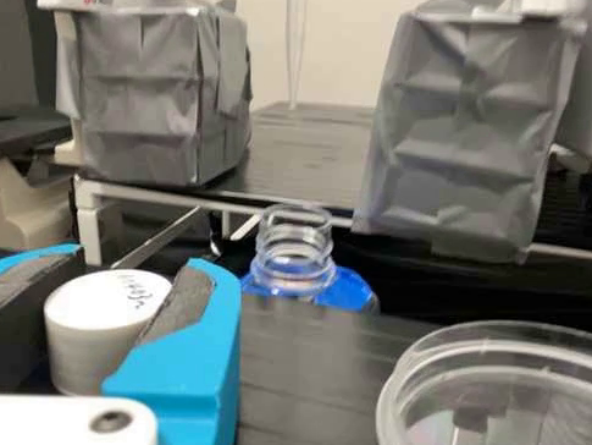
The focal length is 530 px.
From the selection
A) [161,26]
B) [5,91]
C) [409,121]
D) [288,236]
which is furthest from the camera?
[5,91]

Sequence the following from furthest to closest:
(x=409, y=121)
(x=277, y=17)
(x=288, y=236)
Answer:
(x=277, y=17) > (x=409, y=121) > (x=288, y=236)

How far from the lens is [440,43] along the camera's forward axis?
0.867 feet

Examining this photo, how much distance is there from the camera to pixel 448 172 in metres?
0.285

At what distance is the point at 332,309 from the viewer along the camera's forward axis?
0.208 m

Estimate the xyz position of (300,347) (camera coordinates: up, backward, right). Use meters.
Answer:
(-0.043, -0.182, 0.002)

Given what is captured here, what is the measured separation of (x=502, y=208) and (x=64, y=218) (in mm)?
334

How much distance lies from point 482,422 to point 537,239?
18.1 centimetres

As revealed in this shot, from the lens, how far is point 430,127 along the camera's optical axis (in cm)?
27.9

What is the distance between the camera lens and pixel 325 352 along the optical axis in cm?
17.9

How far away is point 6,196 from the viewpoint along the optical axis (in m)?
0.400

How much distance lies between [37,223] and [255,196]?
0.608 ft

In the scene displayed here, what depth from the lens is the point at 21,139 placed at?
1.263 ft

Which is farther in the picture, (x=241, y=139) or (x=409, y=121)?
(x=241, y=139)

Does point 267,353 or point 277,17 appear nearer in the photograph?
point 267,353

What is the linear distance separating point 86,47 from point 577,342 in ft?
1.059

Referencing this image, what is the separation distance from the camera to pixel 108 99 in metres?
0.353

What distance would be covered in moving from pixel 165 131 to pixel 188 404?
297mm

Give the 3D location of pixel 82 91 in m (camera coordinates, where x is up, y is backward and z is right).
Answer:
(0.088, -0.357, -0.143)

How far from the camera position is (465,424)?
158mm

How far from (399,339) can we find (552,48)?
159mm

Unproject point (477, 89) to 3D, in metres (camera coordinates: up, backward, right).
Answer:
(0.065, -0.267, 0.089)

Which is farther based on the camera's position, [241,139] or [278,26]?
[278,26]
